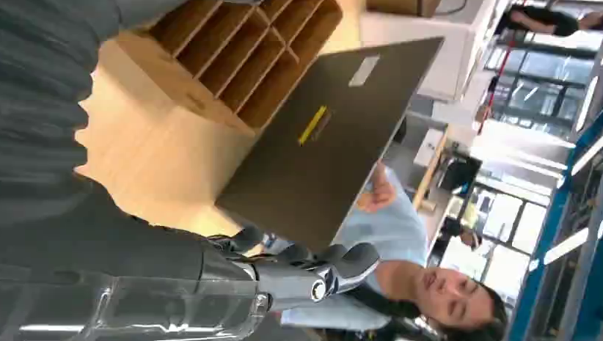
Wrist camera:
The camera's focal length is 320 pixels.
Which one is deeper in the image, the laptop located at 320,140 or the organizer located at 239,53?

the laptop

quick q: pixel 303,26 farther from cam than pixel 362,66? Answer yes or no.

No.

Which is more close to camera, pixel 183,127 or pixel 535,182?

That's pixel 183,127.

